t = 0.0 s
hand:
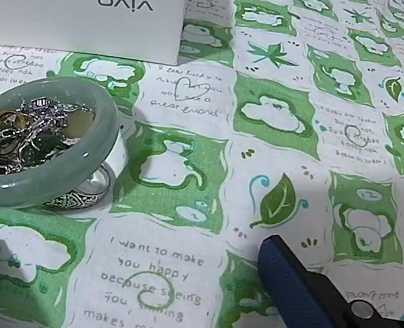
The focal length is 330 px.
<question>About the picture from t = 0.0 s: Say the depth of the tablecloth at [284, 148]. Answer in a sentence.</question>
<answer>Relative to the camera, the tablecloth at [284, 148] sits at a depth of 150 mm.</answer>
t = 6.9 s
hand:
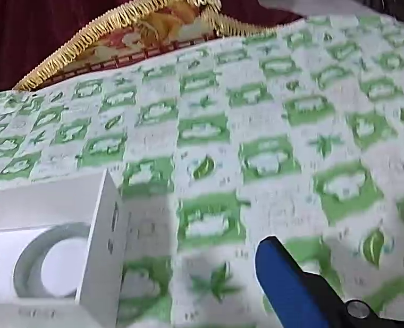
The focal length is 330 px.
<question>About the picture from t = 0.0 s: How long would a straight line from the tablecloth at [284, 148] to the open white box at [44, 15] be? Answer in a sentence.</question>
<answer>The Euclidean distance from the tablecloth at [284, 148] to the open white box at [44, 15] measures 135 mm.</answer>
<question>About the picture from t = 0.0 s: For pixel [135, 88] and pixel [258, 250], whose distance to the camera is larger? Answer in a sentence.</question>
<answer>In terms of distance to the camera, between pixel [135, 88] and pixel [258, 250] the larger belongs to pixel [135, 88].</answer>
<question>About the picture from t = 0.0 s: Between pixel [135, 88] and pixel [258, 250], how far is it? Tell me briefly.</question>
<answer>The estimated distance from pixel [135, 88] to pixel [258, 250] is 94 mm.</answer>
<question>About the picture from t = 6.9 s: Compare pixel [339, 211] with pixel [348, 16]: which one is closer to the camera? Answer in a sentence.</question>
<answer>In the comparison between pixel [339, 211] and pixel [348, 16], the closer to the camera is pixel [339, 211].</answer>
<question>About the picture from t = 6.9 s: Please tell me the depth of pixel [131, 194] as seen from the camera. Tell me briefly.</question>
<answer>Pixel [131, 194] appears at a camera distance of 240 mm.</answer>
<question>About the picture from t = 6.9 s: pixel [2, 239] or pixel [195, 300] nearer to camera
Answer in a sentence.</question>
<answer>Between pixel [2, 239] and pixel [195, 300], the lens is nearest to pixel [195, 300].</answer>
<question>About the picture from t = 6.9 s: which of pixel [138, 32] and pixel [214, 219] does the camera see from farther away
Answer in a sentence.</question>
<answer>Of pixel [138, 32] and pixel [214, 219], the more remote from the camera is pixel [138, 32].</answer>
